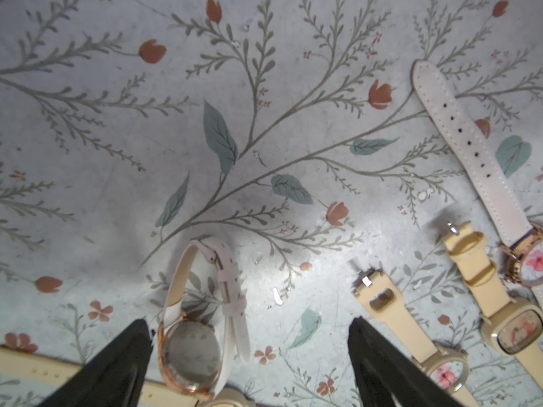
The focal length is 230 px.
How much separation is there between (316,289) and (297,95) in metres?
0.098

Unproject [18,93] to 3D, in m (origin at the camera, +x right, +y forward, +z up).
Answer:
(-0.101, 0.083, 0.041)

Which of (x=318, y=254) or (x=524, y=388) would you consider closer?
(x=318, y=254)

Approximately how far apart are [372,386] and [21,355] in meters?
0.171

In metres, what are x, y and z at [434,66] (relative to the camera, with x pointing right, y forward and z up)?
(0.075, 0.111, 0.059)

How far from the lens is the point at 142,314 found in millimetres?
119

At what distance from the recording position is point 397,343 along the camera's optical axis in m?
0.155

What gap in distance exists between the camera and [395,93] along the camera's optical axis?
0.365 feet

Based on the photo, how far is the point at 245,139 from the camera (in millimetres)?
105

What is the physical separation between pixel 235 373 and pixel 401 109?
0.548ft

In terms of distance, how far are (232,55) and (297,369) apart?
170mm

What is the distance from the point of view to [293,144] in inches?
4.31

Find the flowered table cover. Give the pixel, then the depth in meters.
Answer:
[121, 158], 0.097 meters

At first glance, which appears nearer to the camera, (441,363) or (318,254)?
(318,254)

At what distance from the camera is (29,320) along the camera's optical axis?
109mm

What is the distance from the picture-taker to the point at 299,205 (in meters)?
0.118

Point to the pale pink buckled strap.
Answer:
(192,356)

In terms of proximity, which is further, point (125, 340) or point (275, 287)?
point (275, 287)

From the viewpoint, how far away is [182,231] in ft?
0.364
